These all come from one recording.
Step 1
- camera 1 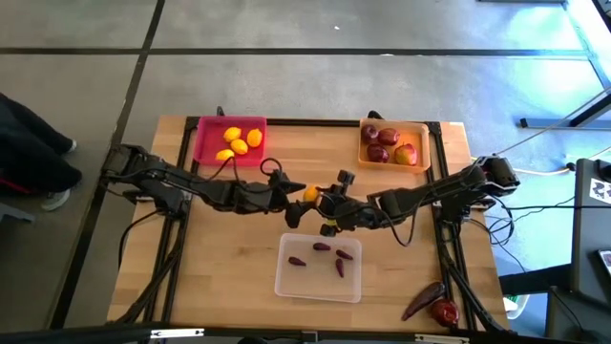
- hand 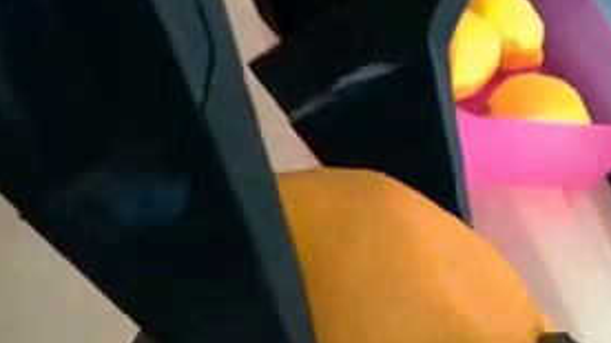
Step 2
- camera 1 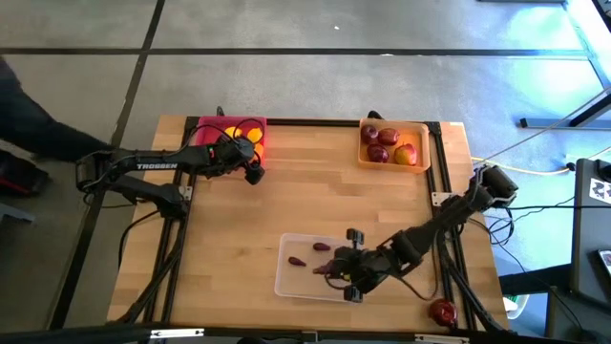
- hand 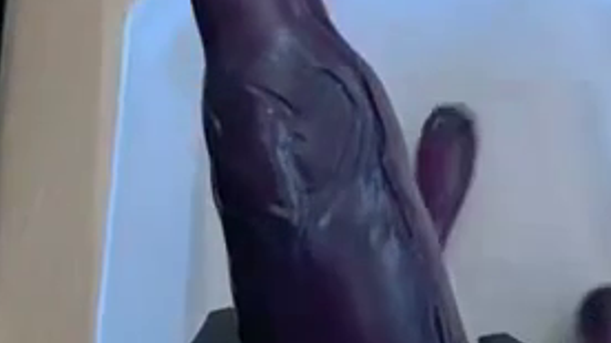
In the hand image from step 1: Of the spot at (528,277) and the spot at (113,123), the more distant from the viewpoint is the spot at (528,277).
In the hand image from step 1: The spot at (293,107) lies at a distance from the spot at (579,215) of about 35.7 cm.
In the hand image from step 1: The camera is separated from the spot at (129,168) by 8.0 cm.
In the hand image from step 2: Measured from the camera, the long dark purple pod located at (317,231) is 8.2 cm away.
